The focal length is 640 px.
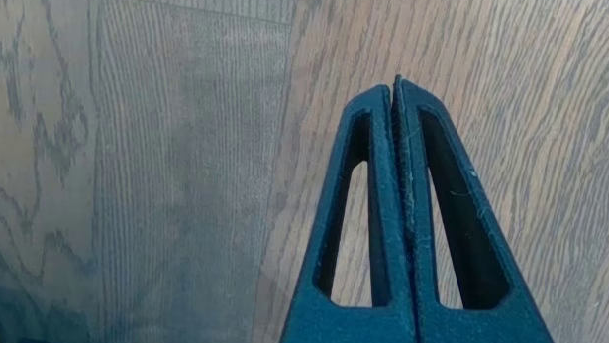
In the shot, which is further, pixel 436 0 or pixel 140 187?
pixel 140 187

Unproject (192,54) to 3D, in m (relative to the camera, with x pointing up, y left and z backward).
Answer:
(0.077, 0.073, -0.419)

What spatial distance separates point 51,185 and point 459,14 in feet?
1.01

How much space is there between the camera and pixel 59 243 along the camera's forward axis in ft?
1.61

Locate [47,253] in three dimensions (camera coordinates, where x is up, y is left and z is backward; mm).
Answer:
(-60, 193, -496)

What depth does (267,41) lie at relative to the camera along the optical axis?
40.9 centimetres

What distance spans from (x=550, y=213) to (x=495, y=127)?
75 millimetres

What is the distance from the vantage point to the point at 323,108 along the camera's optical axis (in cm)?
42.3

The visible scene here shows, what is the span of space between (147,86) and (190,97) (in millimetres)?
30

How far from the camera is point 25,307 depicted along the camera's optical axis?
20.45 inches

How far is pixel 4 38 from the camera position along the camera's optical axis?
16.85 inches

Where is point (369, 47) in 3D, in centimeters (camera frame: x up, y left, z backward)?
(7.9, -4.1, -40.2)

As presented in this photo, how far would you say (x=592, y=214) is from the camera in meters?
0.43

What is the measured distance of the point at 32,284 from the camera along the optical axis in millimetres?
509

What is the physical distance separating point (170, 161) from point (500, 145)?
0.739 ft

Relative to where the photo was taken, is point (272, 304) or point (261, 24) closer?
point (261, 24)

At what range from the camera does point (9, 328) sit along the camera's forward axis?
0.53 m

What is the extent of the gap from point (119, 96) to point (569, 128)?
0.982 ft

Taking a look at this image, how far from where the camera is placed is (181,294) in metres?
0.50

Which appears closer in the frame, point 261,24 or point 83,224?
point 261,24

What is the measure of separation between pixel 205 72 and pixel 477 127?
0.598 feet
